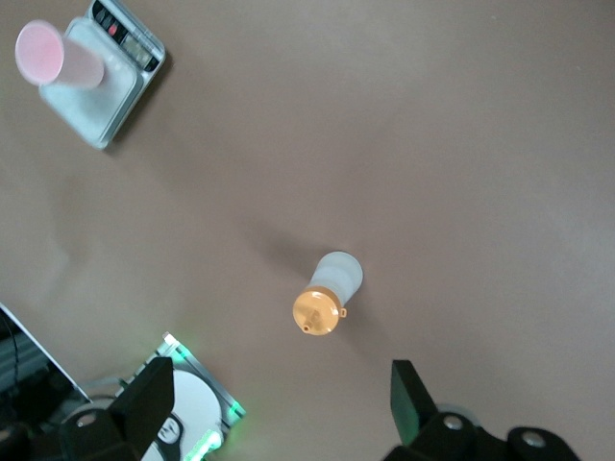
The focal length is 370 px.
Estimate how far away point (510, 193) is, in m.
0.488
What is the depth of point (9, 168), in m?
0.695
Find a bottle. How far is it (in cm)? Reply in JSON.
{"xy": [319, 309], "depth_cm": 41.8}
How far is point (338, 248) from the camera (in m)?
0.562
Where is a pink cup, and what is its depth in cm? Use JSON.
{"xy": [48, 58], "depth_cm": 48.8}
